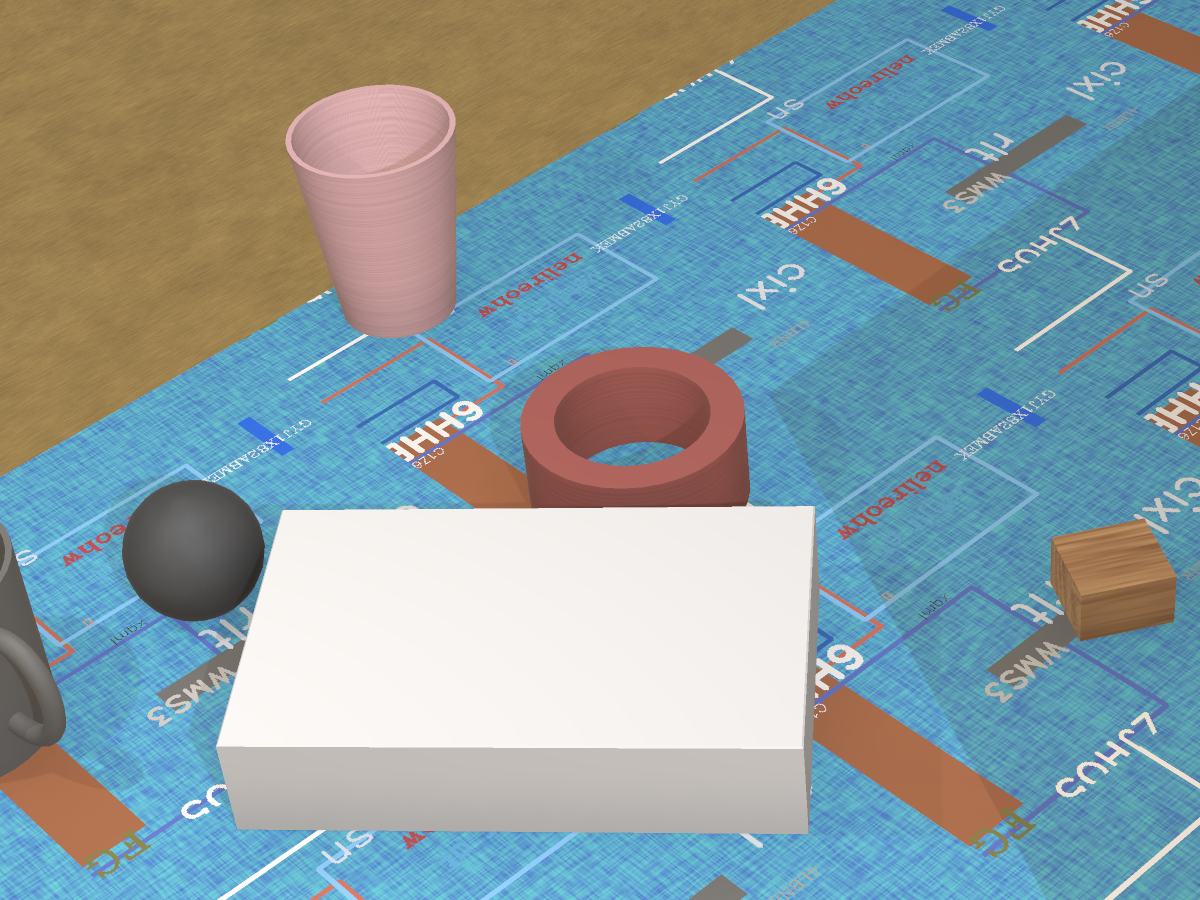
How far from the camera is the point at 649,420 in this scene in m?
1.332

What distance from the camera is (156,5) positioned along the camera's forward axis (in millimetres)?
3596

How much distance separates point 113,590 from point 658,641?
11.69 inches

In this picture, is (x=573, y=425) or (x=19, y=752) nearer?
(x=19, y=752)

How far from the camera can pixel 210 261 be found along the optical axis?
122.54 inches

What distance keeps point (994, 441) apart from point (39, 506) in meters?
0.481

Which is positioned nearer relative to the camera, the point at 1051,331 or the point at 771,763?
the point at 771,763

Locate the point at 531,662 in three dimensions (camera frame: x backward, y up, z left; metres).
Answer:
(-1.149, -0.092, 0.030)

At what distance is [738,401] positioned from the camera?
4.211 ft

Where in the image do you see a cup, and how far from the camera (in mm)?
(383,213), 1366 mm

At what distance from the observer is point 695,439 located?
52.12 inches

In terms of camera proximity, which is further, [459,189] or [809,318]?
[459,189]

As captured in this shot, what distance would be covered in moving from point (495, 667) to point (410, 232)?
0.315 metres

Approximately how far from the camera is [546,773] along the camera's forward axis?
3.672 ft

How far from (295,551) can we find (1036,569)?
13.56 inches

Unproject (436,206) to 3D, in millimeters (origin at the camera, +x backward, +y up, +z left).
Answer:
(-1382, 127, 85)

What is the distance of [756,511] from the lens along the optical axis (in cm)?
121.2

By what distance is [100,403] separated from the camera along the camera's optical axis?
9.578 ft
